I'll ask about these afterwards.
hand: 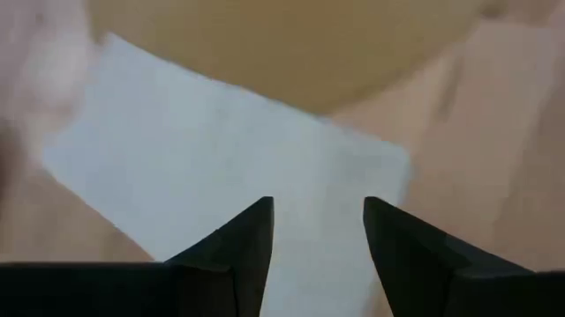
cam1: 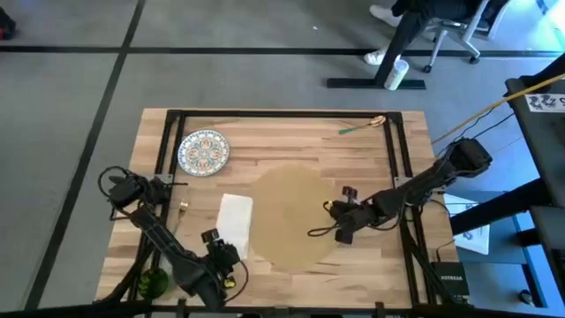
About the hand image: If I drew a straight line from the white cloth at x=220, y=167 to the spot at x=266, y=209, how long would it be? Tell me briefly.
That's roughly 10.7 cm.
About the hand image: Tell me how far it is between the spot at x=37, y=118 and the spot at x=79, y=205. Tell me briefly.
My estimate is 10.2 cm.
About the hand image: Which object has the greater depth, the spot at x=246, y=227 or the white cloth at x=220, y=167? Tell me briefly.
The white cloth at x=220, y=167 sits farther back.
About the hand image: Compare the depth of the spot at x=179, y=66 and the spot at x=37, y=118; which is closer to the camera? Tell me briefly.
It's the spot at x=179, y=66.
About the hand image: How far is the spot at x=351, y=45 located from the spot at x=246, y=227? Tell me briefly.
Around 14.8 cm.
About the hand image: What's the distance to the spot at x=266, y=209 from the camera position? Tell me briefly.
Somewhere near 9.2 cm.
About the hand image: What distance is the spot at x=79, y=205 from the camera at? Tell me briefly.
It's 22.4 cm away.
